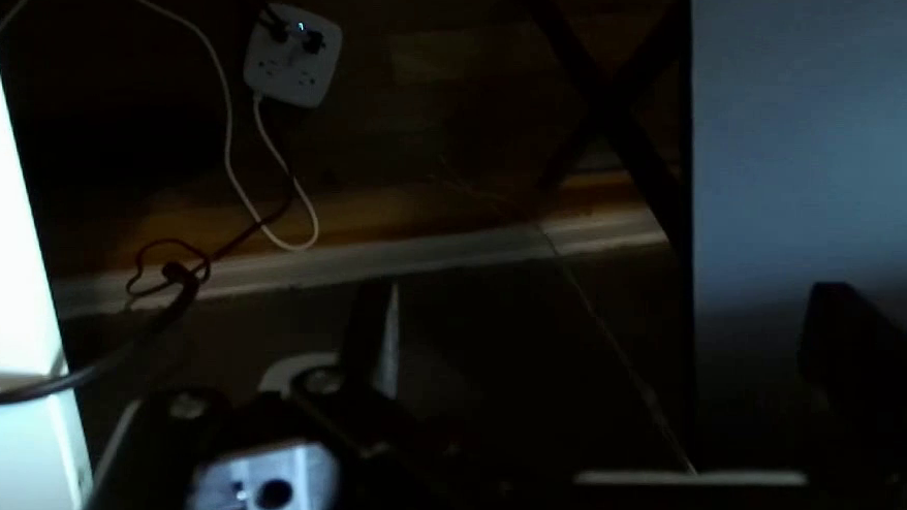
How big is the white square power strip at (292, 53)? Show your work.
True size ≈ 11.0 cm
Edge pixels: (279, 101), (305, 10)
Size in the image = sqrt((305 - 279)^2 + (101 - 10)^2) = 95 px
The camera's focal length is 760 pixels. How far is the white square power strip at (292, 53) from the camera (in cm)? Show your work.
Distance = focal length * true size / size in the image = 760 * 11.0 / 95 = 88.0 cm
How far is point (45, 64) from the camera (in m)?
0.894
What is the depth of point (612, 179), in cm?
99.9
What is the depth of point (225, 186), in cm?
95.3
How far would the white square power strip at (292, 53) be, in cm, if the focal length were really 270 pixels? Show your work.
Distance = focal length * true size / size in the image = 270 * 11.0 / 95 = 31.3 cm
